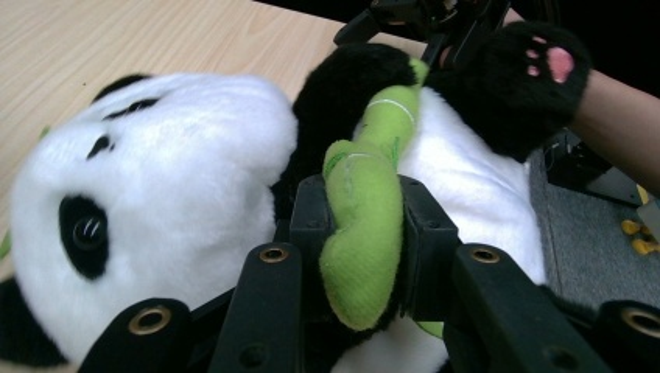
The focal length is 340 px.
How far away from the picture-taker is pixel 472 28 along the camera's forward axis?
0.727 feet

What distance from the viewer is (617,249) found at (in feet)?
3.427

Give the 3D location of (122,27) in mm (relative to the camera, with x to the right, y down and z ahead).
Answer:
(-188, -144, 302)

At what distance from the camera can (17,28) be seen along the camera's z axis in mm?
281

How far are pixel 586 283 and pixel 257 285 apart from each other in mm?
1200

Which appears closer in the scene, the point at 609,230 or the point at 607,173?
the point at 609,230

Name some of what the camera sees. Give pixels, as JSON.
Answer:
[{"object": "green plush bamboo stalk", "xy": [363, 210]}]

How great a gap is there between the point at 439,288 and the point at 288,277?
0.118ft

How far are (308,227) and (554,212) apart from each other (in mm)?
1253

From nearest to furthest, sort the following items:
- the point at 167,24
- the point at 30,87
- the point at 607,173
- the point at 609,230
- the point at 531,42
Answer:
the point at 531,42 → the point at 30,87 → the point at 167,24 → the point at 609,230 → the point at 607,173

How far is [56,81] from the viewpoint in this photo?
0.257 metres

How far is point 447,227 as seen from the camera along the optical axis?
0.076 metres

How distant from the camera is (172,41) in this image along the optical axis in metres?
0.301

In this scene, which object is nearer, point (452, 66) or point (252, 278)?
point (252, 278)

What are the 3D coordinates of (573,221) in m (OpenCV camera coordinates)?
(0.784, 0.112, 1.080)

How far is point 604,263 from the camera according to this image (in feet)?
3.310

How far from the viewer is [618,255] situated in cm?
103.3

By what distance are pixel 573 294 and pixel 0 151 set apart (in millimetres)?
1194
